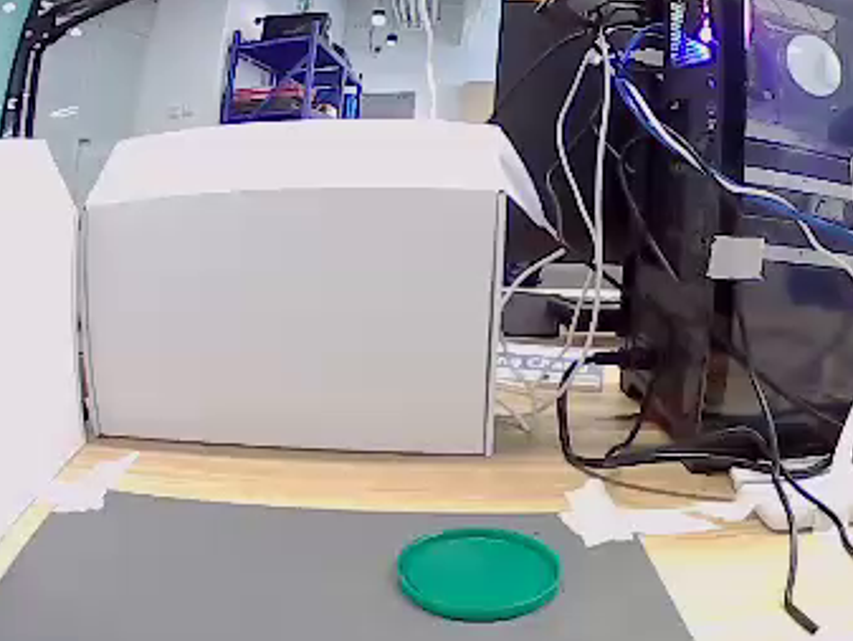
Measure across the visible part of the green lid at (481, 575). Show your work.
True size ≈ 8.5 cm
Endpoints: (398, 575), (560, 575)
Size in the image = 560 - 398 = 162 px
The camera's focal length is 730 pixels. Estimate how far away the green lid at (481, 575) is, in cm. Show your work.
Distance = focal length × true size / size in the image = 730 × 8.5 / 162 = 38.3 cm
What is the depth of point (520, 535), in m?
0.404
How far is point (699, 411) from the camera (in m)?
0.512
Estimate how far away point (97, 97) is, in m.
3.152
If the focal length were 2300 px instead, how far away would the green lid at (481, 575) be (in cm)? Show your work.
Distance = focal length × true size / size in the image = 2300 × 8.5 / 162 = 120.7 cm
